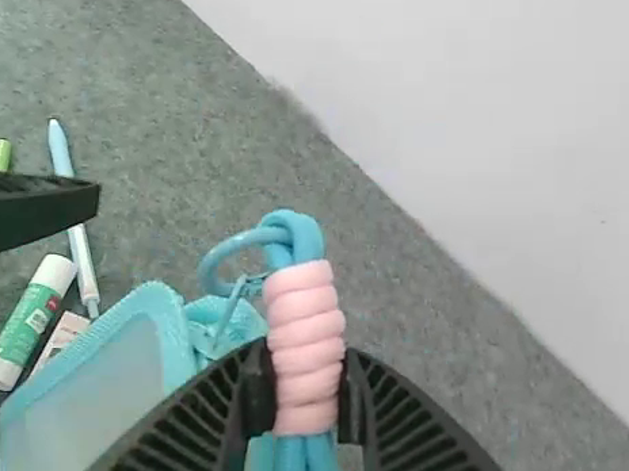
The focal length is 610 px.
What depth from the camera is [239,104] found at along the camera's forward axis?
0.52 metres

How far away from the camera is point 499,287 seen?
58.8cm

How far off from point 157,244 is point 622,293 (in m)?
0.41

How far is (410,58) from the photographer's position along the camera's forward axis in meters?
0.53

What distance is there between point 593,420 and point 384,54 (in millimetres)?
386

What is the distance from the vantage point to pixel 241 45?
2.017ft

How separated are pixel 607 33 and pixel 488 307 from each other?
24.4 cm

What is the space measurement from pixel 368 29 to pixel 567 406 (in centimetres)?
38.2

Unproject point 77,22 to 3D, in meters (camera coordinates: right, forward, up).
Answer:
(-0.185, 0.498, 0.167)

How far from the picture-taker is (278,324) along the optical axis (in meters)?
0.13

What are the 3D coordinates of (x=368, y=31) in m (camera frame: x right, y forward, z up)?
(0.047, 0.541, 0.178)

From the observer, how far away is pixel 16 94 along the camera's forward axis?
17.53 inches

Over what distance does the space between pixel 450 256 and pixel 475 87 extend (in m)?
0.15

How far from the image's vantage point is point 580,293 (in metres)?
0.56

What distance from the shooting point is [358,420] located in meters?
0.12

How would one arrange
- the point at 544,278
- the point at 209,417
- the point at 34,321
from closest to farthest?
1. the point at 209,417
2. the point at 34,321
3. the point at 544,278

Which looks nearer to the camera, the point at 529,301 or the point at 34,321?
the point at 34,321

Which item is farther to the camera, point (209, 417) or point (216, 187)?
point (216, 187)

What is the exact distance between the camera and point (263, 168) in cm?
49.6

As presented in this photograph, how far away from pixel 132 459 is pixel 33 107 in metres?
0.41

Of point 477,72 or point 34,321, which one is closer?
point 34,321

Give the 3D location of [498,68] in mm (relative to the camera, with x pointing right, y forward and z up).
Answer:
(149, 493, 135)

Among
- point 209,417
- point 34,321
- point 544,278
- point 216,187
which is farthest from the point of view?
point 544,278
